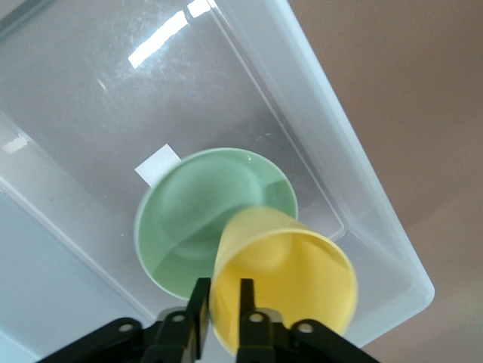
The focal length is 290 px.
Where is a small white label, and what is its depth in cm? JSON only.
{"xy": [158, 165], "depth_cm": 24.0}
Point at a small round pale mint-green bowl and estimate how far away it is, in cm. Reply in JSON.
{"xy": [204, 215], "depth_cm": 25.4}
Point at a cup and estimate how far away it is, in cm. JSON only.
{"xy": [286, 273], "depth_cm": 22.2}
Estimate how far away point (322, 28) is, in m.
0.220
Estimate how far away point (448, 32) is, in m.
0.235
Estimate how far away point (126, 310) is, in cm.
27.6
